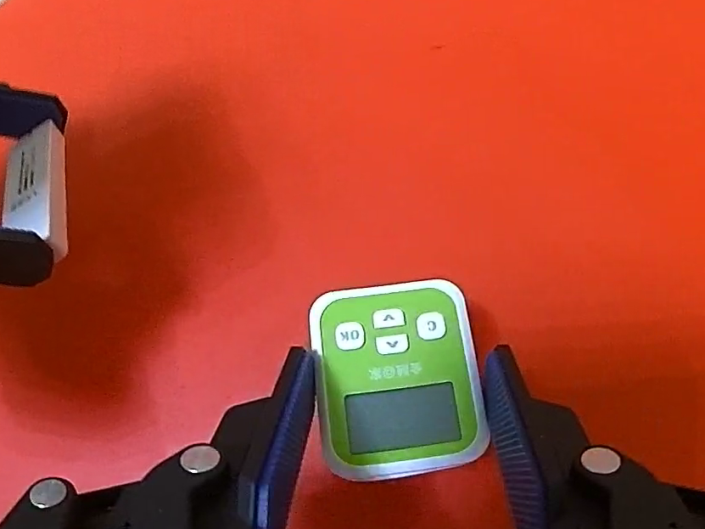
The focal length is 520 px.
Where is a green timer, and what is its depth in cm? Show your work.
Pixel: (398, 394)
Opposite edges: (385, 285), (410, 475)
Span in pixels = sqrt((410 - 385)**2 + (475 - 285)**2) = 192 px
True span ~ 4.6 cm
Distance from the camera = focal length * true span / span in pixels = 520 * 4.6 / 192 = 12.5 cm
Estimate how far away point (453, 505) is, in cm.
13.2
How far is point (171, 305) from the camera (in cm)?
16.4
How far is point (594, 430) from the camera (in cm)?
14.0
